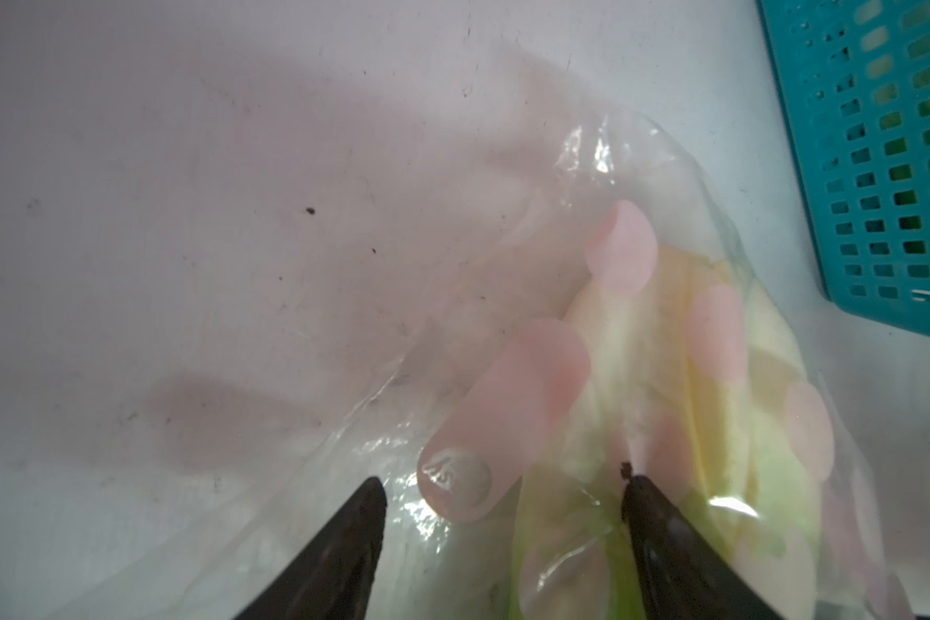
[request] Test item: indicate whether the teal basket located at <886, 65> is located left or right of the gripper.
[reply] Right.
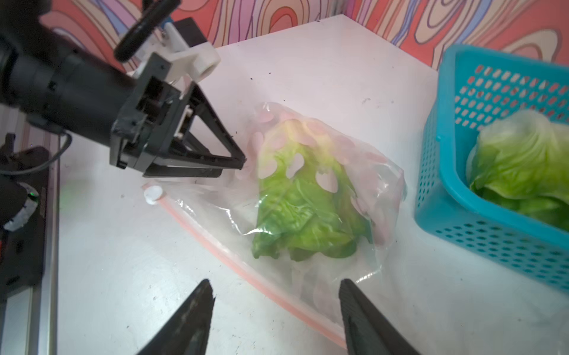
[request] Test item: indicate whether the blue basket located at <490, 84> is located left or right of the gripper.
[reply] Right.
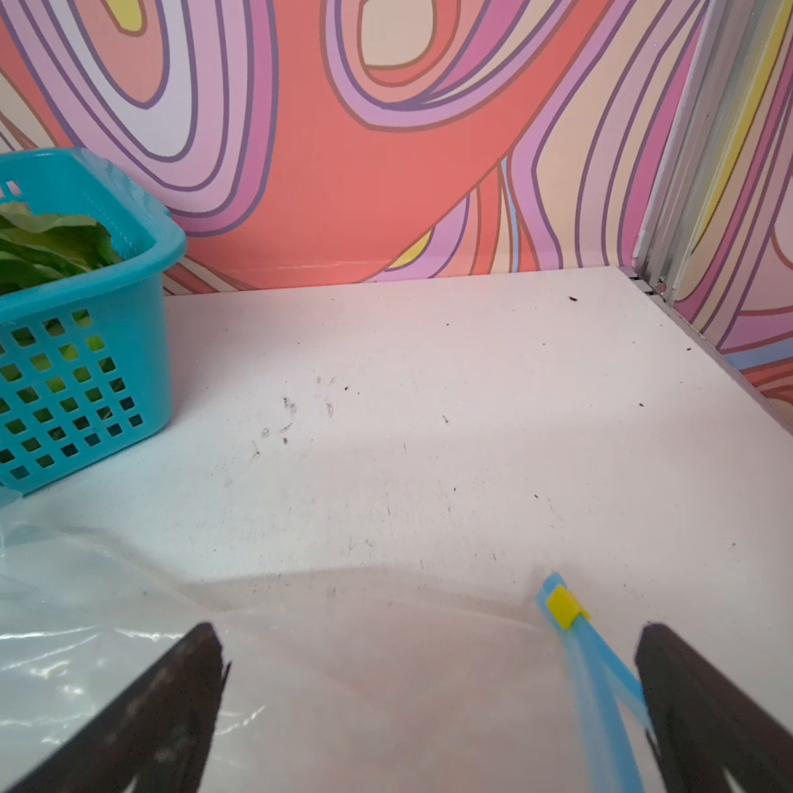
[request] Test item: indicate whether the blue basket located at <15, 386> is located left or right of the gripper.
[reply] Left.
